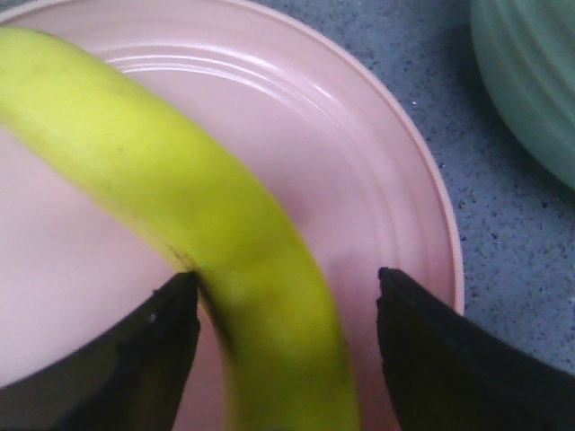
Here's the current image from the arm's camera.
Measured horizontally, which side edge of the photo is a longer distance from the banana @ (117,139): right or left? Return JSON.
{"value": "right"}
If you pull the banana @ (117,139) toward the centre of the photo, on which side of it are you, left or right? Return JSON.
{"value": "right"}
